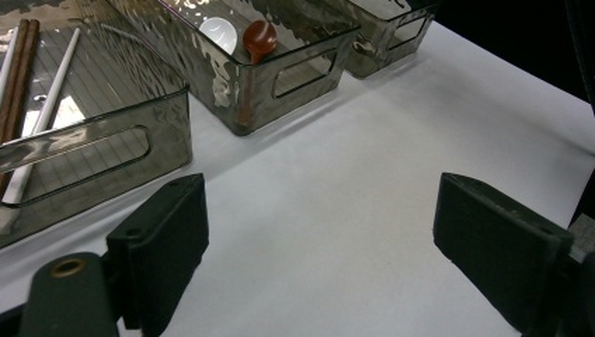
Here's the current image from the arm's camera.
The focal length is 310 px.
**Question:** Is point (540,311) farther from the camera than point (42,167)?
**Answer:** No

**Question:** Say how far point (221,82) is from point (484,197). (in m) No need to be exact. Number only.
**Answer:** 0.22

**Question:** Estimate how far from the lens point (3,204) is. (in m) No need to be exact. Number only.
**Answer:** 0.17

